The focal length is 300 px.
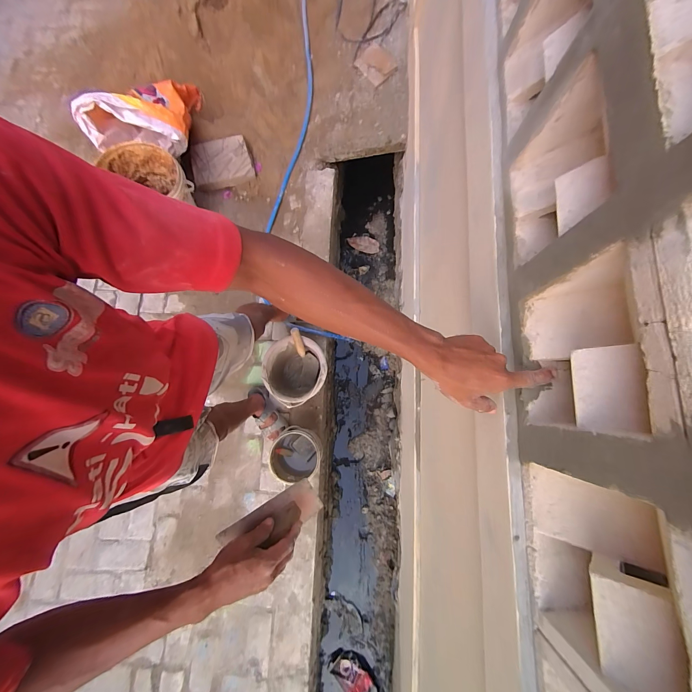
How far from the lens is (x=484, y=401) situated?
1.220ft

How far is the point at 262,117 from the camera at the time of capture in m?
1.392

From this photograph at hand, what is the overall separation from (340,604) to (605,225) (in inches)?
67.35

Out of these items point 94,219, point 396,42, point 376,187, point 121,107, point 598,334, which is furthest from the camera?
point 376,187

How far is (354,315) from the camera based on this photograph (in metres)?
0.337

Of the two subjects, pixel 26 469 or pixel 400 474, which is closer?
pixel 26 469

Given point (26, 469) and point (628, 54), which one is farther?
point (628, 54)

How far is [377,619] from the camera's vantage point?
52.29 inches

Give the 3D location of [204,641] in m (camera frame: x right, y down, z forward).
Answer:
(-0.512, 1.067, 1.068)

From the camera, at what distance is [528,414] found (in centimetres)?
36.9

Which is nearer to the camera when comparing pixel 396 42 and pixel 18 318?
pixel 18 318

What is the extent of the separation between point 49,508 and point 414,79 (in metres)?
1.691

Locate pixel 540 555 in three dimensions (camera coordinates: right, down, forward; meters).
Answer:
(0.223, 0.240, 0.340)

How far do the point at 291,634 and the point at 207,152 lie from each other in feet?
6.500

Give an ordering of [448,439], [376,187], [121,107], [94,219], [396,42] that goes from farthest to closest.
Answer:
[376,187], [396,42], [121,107], [448,439], [94,219]

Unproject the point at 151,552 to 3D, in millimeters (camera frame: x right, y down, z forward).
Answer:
(-726, 773, 1107)

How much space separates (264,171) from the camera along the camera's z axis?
4.629 ft

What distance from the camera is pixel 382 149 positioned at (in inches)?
50.62

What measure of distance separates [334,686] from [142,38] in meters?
2.959

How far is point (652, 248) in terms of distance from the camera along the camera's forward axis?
0.218m

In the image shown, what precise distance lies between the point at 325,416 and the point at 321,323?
3.133 ft

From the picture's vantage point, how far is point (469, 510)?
73.2 centimetres

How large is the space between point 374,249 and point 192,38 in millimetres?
1176
